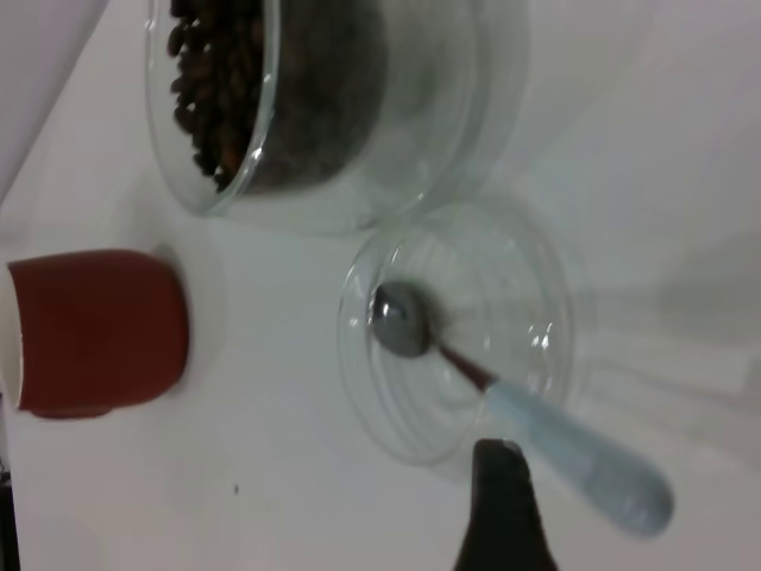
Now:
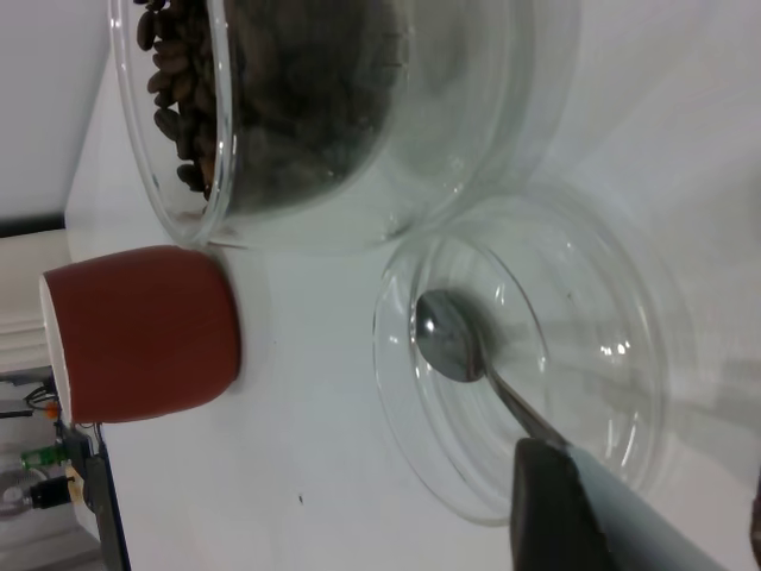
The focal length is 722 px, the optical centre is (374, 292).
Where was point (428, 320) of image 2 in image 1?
[385, 305]
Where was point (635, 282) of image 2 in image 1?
[557, 269]
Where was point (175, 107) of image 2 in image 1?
[191, 106]
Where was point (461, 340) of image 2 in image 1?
[413, 321]
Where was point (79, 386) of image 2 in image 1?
[34, 368]
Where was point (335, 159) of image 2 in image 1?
[335, 155]
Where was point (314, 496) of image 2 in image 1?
[253, 482]
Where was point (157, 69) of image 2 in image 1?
[181, 74]
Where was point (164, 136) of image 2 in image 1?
[181, 128]
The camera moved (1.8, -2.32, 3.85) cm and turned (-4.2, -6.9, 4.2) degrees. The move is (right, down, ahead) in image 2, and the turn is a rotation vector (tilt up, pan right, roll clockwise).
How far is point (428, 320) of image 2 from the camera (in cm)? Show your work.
Match in image 1: (385, 305)
Lens distortion: small
With the camera's turn undone = (385, 305) rotated by (4.2, 6.9, -4.2) degrees = (472, 248)
Disparity in y = 248 - 320 = -72 px
Pixels from centre = 248 - 292 = -44 px
Depth = (focal length · move down - pixels from centre · move ahead) / disparity = (722 · (-2.32) - (-44) · 3.85) / (-72) = (-1675.04 - (-169.4)) / (-72) = -1505.64 / (-72) = 20.9 cm
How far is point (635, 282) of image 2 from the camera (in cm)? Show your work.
Match in image 1: (557, 269)
Lens distortion: small
With the camera's turn undone = (557, 269) rotated by (4.2, 6.9, -4.2) degrees = (650, 197)
Disparity in y = 197 - 282 = -85 px
Pixels from centre = 197 - 292 = -95 px
Depth = (focal length · move down - pixels from centre · move ahead) / disparity = (722 · (-2.32) - (-95) · 3.85) / (-85) = (-1675.04 - (-365.75)) / (-85) = -1309.29 / (-85) = 15.4 cm
